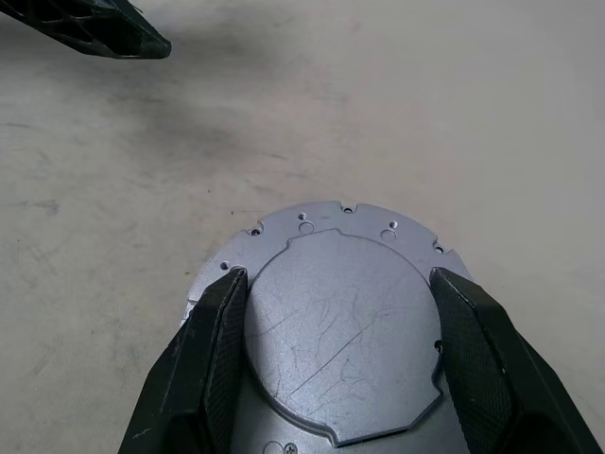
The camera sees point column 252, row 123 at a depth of 0.176 meters.
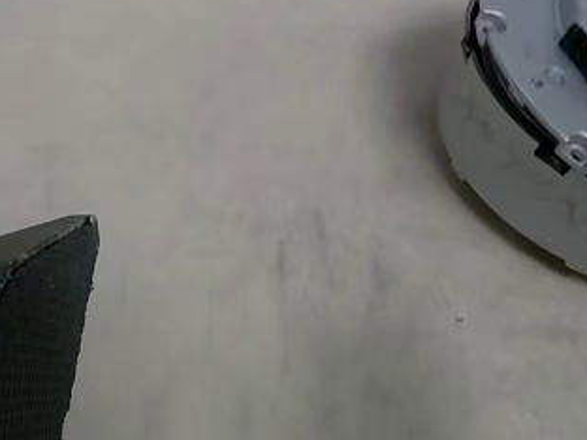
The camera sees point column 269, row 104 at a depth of 0.187 meters.
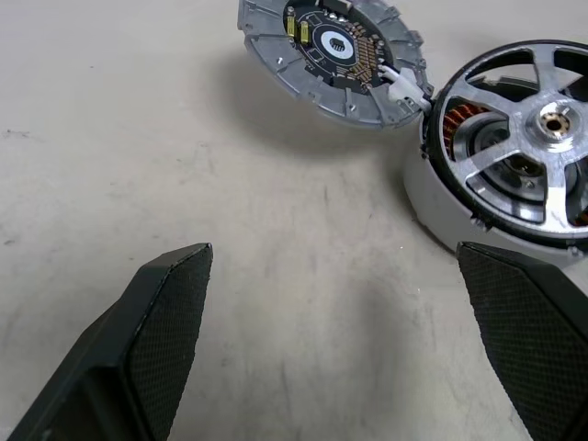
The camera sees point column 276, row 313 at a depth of 0.120 meters.
